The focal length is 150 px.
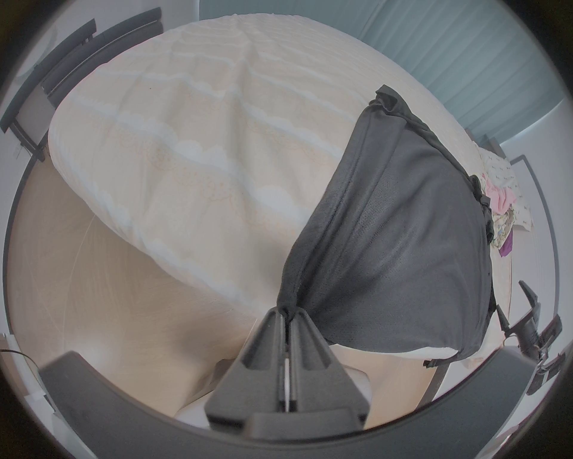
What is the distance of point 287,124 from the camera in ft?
0.424

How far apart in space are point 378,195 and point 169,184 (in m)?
0.168

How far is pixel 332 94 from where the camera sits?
163 mm

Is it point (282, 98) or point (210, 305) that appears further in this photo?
point (210, 305)

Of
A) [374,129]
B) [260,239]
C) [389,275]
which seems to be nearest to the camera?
[260,239]

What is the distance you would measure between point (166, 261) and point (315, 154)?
0.482ft

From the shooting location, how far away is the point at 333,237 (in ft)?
0.366

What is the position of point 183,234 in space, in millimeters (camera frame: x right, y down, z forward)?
(-68, 3, 91)

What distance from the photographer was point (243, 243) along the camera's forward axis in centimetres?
9.6

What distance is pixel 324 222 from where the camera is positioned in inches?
4.24

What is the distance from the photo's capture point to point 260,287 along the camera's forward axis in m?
0.097

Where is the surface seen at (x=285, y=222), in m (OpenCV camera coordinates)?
(0.000, -0.004, 0.105)

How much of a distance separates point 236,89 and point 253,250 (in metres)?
0.162

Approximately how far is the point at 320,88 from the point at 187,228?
0.763ft

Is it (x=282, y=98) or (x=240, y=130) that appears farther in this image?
(x=282, y=98)

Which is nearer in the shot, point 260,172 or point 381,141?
point 260,172

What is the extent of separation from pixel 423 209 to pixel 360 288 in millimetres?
114

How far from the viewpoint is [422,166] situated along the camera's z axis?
14.7 centimetres

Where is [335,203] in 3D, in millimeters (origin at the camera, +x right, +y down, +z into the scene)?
(37, -20, 112)

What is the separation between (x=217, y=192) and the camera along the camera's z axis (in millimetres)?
97

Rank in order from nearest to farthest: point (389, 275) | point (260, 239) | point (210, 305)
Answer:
point (260, 239) → point (389, 275) → point (210, 305)

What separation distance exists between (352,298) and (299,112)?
18.4 cm

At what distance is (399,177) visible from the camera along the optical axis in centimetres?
13.5
